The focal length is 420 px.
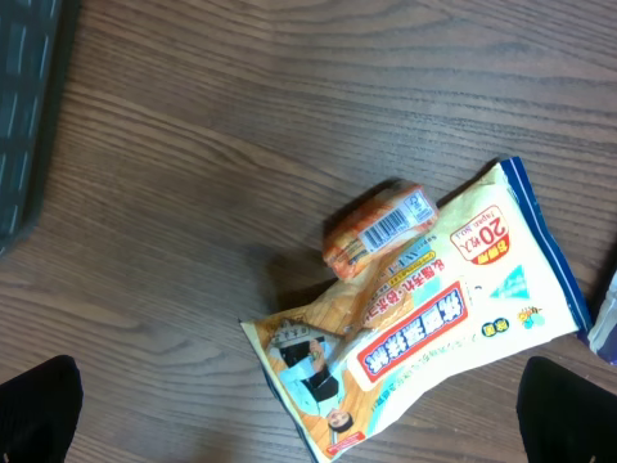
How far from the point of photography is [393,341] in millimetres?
280

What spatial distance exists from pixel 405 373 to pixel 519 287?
10.0 cm

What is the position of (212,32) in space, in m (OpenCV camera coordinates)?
(-0.067, -0.138, 0.286)

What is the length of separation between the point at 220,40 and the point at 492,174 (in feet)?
0.683

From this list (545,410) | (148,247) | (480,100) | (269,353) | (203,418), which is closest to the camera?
(545,410)

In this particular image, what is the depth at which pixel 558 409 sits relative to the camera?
0.245 ft

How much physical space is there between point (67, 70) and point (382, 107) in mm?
228

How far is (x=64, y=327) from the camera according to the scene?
1.088 feet

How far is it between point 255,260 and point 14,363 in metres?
0.227

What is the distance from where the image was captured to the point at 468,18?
0.281m

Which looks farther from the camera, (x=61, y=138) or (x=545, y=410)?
(x=61, y=138)

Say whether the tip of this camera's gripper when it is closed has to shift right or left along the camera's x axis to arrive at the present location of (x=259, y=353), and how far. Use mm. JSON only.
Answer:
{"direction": "left", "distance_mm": 28}

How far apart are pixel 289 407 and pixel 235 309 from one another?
3.32 inches

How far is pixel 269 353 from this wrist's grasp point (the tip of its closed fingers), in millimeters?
180

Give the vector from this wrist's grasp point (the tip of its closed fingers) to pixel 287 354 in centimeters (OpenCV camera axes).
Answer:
(-0.9, 4.5, 17.1)

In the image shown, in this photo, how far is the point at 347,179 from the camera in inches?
11.91

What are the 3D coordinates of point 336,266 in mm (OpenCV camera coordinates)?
(17, 22, 261)

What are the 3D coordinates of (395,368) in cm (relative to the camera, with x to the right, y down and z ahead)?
(6.1, 9.7, 29.6)

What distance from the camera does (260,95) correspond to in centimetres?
29.3

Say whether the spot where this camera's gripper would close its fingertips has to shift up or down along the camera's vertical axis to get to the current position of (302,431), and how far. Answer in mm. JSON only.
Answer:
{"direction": "down", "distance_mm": 106}

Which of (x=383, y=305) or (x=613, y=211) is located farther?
(x=613, y=211)

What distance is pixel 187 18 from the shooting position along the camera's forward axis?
0.285 meters

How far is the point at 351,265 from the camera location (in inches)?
10.20

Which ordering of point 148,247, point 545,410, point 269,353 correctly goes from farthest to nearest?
point 148,247 > point 269,353 > point 545,410

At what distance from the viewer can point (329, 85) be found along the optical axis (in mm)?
291

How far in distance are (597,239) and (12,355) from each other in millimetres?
468

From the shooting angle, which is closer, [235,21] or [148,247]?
[235,21]
